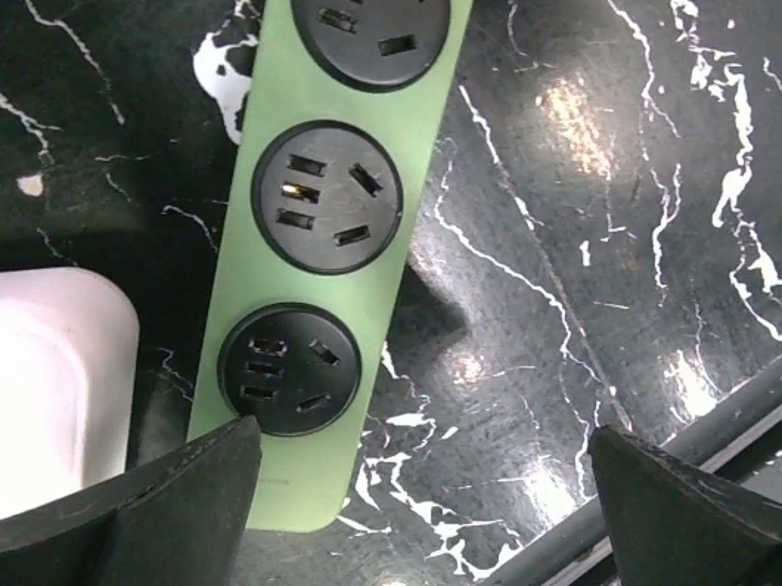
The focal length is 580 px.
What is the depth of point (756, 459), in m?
0.26
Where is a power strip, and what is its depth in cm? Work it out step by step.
Position in the image: (353, 70)
Endpoints: (225, 227), (402, 272)
Size in pixels = √((402 - 225)² + (272 - 227)²) = 183 px
Physical size ≈ 4.5 cm
Depth = focal length · physical size / size in pixels = 580 · 4.5 / 183 = 14.3 cm
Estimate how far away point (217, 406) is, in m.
0.15
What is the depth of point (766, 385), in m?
0.25
